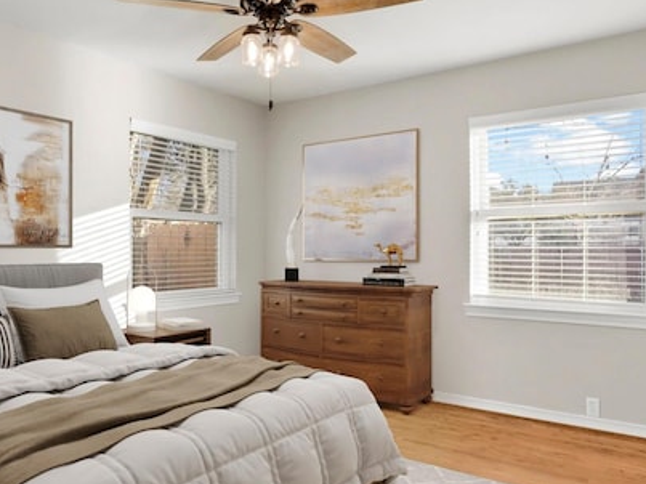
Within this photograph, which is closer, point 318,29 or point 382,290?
point 318,29

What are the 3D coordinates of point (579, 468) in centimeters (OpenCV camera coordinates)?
(146, 130, 330)

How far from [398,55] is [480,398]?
8.76ft

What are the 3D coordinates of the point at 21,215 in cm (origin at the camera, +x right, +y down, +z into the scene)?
(-196, -17, 352)

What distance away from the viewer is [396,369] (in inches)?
169

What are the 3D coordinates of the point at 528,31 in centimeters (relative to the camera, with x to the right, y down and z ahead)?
(133, -137, 385)

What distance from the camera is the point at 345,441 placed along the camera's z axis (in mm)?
2357

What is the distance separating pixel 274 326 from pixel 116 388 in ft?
8.99

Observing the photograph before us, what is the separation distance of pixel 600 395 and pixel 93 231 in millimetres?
3731

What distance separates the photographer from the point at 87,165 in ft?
12.9

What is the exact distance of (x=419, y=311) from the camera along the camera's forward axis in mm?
4471

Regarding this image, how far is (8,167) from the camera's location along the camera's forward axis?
136 inches

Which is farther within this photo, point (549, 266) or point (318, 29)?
point (549, 266)

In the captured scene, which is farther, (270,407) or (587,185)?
(587,185)

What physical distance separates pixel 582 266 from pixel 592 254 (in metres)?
0.11

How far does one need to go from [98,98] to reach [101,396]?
2639 millimetres

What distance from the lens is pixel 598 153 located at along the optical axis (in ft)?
13.3

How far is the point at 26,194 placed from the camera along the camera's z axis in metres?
3.55

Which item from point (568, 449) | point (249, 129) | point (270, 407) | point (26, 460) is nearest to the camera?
point (26, 460)

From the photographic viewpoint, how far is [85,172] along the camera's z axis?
12.9 feet

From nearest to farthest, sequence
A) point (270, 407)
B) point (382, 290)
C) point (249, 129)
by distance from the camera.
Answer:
point (270, 407) < point (382, 290) < point (249, 129)

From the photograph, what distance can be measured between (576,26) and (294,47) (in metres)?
2.08

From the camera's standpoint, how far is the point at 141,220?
4.43m
